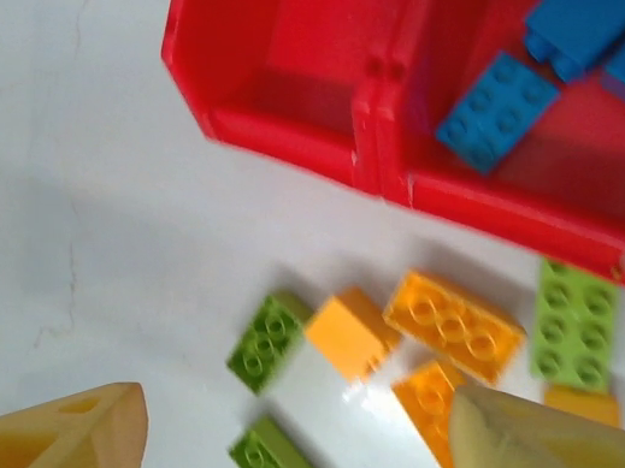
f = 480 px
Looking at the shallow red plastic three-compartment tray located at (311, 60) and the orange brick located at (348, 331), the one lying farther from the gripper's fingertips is the shallow red plastic three-compartment tray.
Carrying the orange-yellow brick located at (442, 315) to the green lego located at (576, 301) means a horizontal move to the right in the frame.
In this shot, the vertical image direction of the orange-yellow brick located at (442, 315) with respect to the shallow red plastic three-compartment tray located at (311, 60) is down.
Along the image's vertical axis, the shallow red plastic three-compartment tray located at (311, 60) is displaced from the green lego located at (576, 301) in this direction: up.
